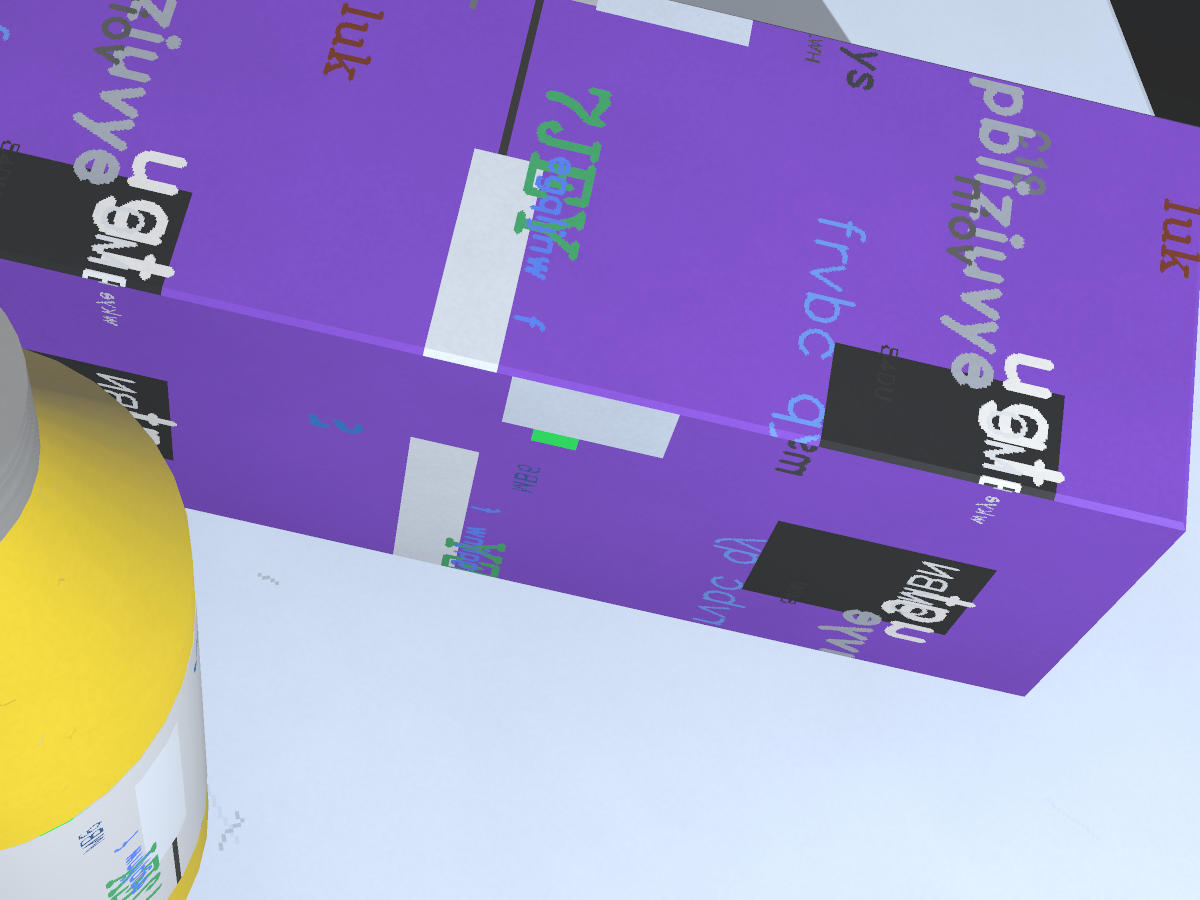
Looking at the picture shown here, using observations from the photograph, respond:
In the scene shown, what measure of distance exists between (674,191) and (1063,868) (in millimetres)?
125

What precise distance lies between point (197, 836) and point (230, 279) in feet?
0.26

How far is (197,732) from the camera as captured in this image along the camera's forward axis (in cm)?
27.0

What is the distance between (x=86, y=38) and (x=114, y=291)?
0.04 metres

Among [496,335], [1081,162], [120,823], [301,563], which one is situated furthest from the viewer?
[301,563]

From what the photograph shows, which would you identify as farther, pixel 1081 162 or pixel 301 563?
pixel 301 563

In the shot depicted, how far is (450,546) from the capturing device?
33.4cm

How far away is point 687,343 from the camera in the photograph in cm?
28.6

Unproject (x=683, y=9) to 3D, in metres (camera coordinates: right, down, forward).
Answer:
(0.012, -0.064, 0.311)

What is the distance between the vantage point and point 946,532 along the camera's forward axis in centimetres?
29.9

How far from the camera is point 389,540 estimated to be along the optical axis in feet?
1.10

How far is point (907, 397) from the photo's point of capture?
28.8 centimetres

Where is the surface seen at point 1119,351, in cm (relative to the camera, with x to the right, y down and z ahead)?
(7.2, -1.4, 29.6)

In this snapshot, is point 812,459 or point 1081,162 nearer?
point 812,459

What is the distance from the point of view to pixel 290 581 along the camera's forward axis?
33.7 cm

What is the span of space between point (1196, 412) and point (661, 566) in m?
0.11

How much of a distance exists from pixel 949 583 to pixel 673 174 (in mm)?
73

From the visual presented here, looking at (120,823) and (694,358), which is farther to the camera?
(694,358)

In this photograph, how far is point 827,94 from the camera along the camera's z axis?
0.31 meters

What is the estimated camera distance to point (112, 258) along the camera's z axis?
279mm

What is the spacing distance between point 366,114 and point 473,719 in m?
0.10

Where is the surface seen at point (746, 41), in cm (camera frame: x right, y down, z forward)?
(2.1, -5.9, 31.0)

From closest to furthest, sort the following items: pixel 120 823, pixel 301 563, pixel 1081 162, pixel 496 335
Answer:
1. pixel 120 823
2. pixel 496 335
3. pixel 1081 162
4. pixel 301 563
